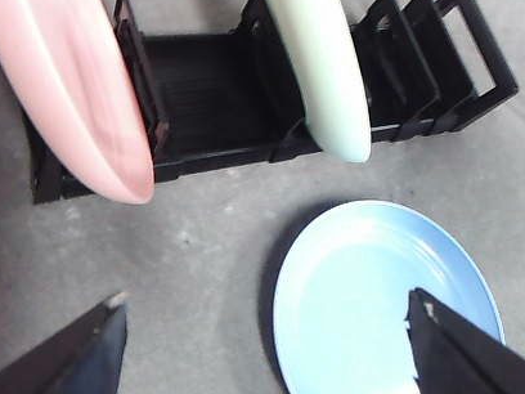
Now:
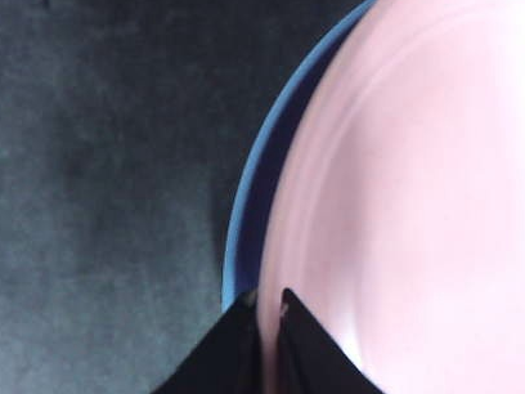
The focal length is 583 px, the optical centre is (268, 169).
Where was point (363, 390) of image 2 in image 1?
on the gripper
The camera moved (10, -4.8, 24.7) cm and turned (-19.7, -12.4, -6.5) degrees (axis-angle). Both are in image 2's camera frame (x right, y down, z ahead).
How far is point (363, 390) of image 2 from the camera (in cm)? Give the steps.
Same point in image 1: it moves with the camera, so can't triangulate
Depth by eye ≈ 8.3 cm
